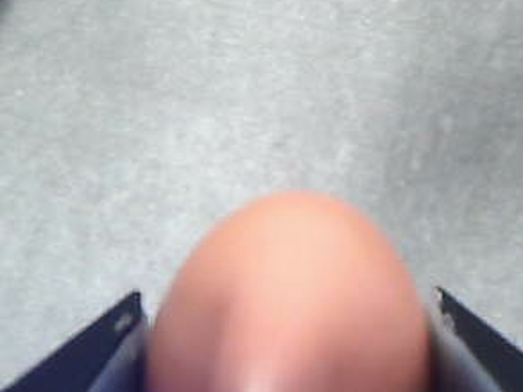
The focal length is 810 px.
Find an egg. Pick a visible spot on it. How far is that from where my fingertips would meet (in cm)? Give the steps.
Where the fingertips would meet: at (285, 312), depth: about 13.4 cm
Egg: at (291, 348), depth: about 9.7 cm
Forward = object depth - fingertip depth = 9.7 - 13.4 = -3.7 cm
Right of the fingertips: about 0.1 cm
Down from the fingertips: about -0.3 cm
Distance = sqrt(forward^2 + right^2 + down^2) = sqrt((-3.7)^2 + 0.1^2 + (-0.3)^2) = 3.7 cm
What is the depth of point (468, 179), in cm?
25.8
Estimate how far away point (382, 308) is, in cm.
10.7
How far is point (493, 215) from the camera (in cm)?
25.6
